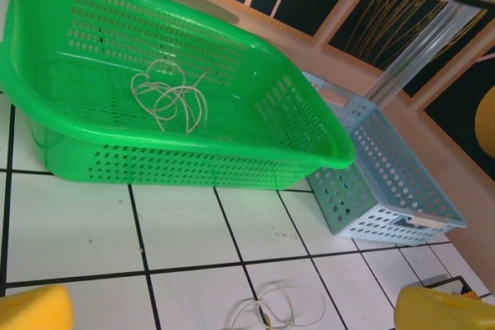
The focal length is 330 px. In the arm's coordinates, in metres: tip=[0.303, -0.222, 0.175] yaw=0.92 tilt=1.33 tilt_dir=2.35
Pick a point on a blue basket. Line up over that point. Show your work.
Blue basket: pixel (374, 214)
Going straight down, the gripper lands: below the image
Offset right in the image ≈ 0.255 m
Offset up in the image ≈ 0.223 m
Image right, in the arm's axes = (cos(yaw), sin(yaw)) = (cos(0.92), sin(0.92)) = (0.606, 0.796)
Image up, in the arm's axes = (-sin(yaw), cos(yaw)) = (-0.796, 0.606)
Move = offset right × image right + offset up × image up = 0.255 × (0.606, 0.796) + 0.223 × (-0.796, 0.606) = (-0.023, 0.338) m
New position = tip + move = (0.303, -0.222) + (-0.023, 0.338) = (0.280, 0.116) m
Length of the move = √((-0.023)² + 0.338²) = 0.339 m
Lined up before the move (within 0.02 m)? 0.339 ≥ 0.02, so no
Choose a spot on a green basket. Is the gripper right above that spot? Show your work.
Green basket: pixel (79, 38)
Going straight down, the gripper lands: below the image
Offset right in the image ≈ -0.134 m
Offset up in the image ≈ 0.356 m
Image right, in the arm's axes = (cos(yaw), sin(yaw)) = (cos(0.92), sin(0.92)) = (0.606, 0.796)
Image up, in the arm's axes = (-sin(yaw), cos(yaw)) = (-0.796, 0.606)
Move = offset right × image right + offset up × image up = -0.134 × (0.606, 0.796) + 0.356 × (-0.796, 0.606) = (-0.365, 0.109) m
New position = tip + move = (0.303, -0.222) + (-0.365, 0.109) = (-0.062, -0.113) m
Length of the move = √((-0.365)² + 0.109²) = 0.381 m
Lined up (within 0.02 m)? 0.381 ≥ 0.02, so no
